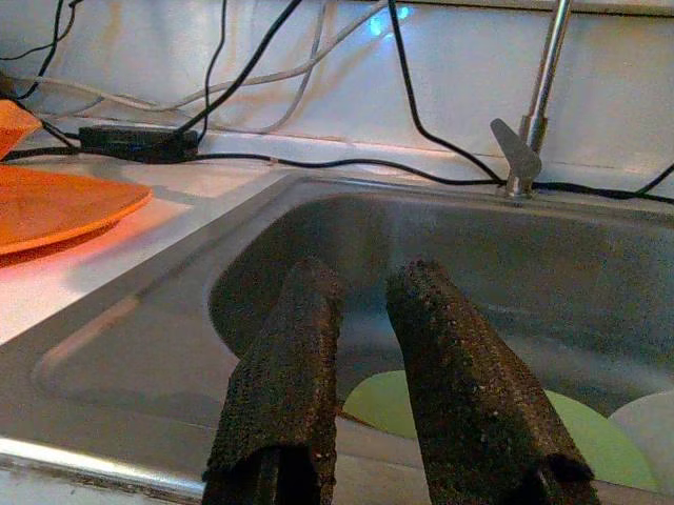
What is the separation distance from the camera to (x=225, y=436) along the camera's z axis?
0.061 meters

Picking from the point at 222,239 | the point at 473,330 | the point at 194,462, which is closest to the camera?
the point at 473,330

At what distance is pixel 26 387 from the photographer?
127mm

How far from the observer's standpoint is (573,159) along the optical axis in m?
0.513

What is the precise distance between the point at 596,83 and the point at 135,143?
1.809ft

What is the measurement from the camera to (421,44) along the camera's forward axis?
485 millimetres

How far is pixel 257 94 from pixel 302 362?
52.7cm

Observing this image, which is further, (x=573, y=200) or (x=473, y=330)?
(x=573, y=200)

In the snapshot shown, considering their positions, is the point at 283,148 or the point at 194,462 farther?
the point at 283,148

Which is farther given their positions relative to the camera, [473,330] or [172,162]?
[172,162]

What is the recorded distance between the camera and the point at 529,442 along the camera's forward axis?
0.186ft

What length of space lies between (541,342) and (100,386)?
45.3 cm

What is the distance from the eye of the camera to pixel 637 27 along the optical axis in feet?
1.488

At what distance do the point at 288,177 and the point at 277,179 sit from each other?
0.041 ft

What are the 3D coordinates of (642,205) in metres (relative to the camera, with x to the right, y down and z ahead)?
(0.352, -0.045, 0.480)

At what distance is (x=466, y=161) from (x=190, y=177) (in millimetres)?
323

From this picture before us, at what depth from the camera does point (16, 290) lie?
0.191 m

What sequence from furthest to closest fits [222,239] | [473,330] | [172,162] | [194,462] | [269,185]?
[172,162], [269,185], [222,239], [194,462], [473,330]

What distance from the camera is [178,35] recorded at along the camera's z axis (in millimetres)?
531

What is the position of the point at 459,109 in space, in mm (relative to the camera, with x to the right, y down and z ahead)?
(147, -163, 504)

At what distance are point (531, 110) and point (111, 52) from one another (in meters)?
0.535

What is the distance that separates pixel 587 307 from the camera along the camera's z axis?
451mm

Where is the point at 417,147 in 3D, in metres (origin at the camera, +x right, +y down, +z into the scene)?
(0.101, -0.123, 0.530)
